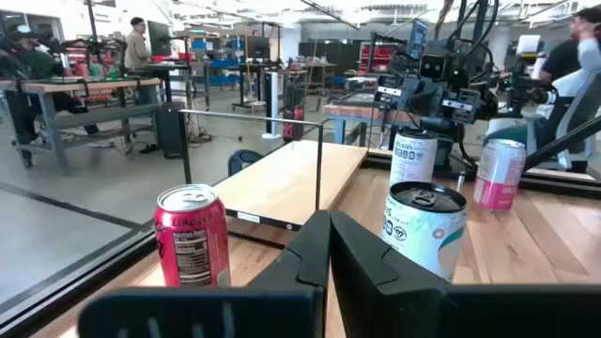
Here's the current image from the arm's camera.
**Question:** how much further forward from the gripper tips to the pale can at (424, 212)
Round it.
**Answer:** I'd say 9 centimeters.

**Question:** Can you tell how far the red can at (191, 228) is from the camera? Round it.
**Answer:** Its depth is about 26 centimeters.

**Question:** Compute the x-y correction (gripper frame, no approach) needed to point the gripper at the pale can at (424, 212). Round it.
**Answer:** The in-plane displacement from the gripper axis to the pale can at (424, 212) amounts to 7 centimeters right and 4 centimeters down.

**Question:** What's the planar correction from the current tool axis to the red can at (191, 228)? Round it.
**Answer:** Aligning the claw with the red can at (191, 228) in the gripper's own frame takes 11 centimeters left and 8 centimeters down.

